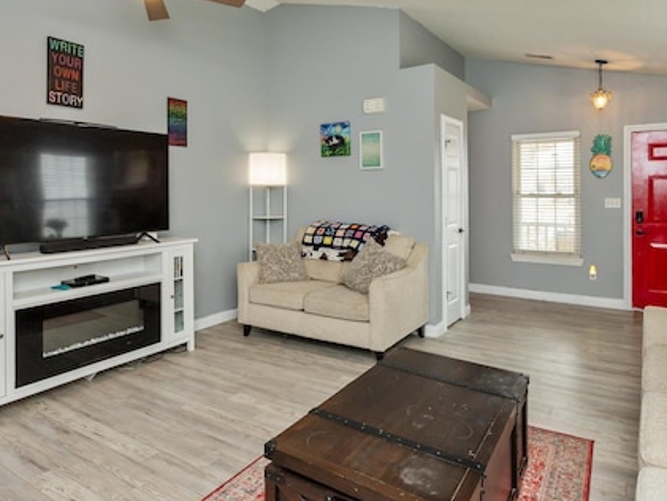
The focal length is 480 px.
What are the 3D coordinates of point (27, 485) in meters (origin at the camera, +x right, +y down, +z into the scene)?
(-1.35, 1.03, 2.22)

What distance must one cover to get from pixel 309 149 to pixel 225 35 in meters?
1.40

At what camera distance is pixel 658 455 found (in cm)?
161

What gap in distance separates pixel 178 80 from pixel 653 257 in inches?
201

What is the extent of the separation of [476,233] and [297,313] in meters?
3.08

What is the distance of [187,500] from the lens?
6.97 ft

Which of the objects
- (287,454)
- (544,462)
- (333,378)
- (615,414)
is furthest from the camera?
(333,378)

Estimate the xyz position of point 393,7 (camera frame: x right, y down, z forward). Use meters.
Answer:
(0.54, -2.20, 4.25)

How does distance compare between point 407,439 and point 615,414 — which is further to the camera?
point 615,414

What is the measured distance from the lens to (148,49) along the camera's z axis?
401cm

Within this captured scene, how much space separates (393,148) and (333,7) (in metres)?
1.58

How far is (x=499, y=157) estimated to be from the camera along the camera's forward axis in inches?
232

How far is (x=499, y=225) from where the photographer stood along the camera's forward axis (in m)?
5.99

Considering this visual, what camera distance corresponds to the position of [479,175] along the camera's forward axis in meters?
6.08

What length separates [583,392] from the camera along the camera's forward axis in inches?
125

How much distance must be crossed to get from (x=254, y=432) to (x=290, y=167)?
3.06 metres

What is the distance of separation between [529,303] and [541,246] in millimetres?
707

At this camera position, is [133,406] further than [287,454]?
Yes

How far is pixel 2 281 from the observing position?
2.81 metres

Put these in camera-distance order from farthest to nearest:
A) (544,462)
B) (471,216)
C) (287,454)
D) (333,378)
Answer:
(471,216) → (333,378) → (544,462) → (287,454)

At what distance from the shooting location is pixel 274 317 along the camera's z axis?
13.7 ft

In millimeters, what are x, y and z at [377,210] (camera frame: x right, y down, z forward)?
(426, -396, 4631)
